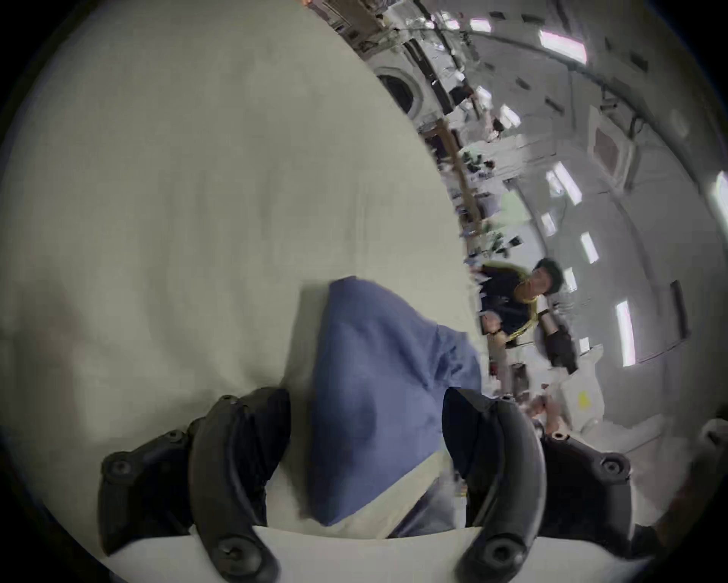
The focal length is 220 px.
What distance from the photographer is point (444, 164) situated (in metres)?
3.719

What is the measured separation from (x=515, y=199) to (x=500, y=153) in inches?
71.74

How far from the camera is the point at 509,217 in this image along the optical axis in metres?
4.106

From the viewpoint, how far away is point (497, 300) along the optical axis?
4.039 ft

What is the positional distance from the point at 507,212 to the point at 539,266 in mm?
4355

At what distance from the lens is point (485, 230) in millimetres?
3853

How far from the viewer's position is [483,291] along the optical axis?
130.4 cm

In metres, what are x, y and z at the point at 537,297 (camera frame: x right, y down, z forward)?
(1.081, 0.035, 1.070)

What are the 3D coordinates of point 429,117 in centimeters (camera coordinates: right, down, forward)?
(43.1, -116.1, 109.2)

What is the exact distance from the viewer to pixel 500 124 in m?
2.276

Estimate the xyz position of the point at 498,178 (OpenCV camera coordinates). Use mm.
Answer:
(4242, -3583, 5380)

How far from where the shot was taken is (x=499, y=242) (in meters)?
3.629

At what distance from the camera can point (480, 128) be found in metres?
2.417

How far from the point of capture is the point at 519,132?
4561 mm
